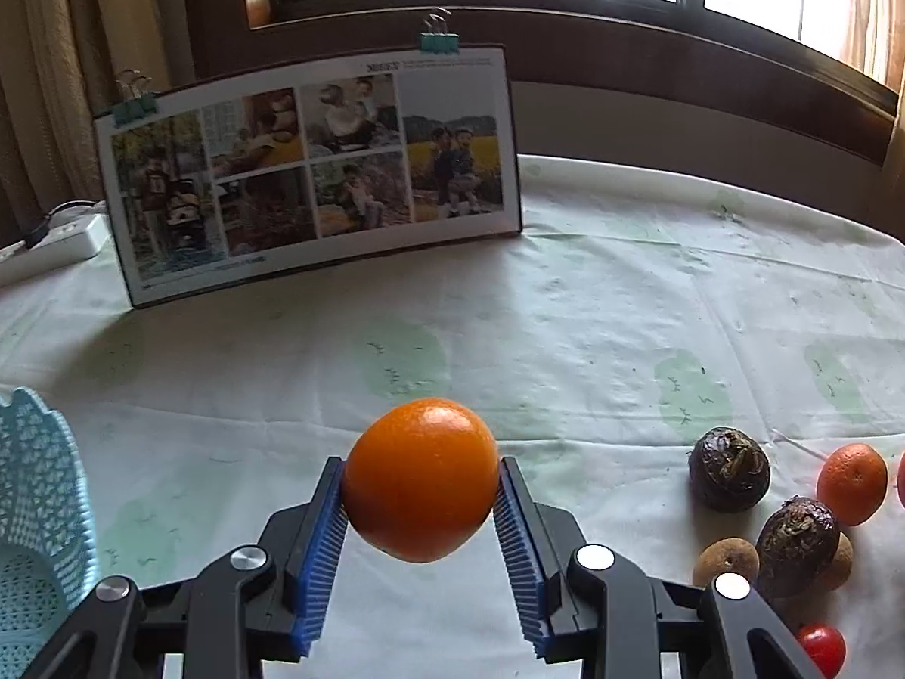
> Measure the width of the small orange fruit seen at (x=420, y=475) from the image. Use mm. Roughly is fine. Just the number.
35
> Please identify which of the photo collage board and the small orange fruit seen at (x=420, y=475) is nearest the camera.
small orange fruit
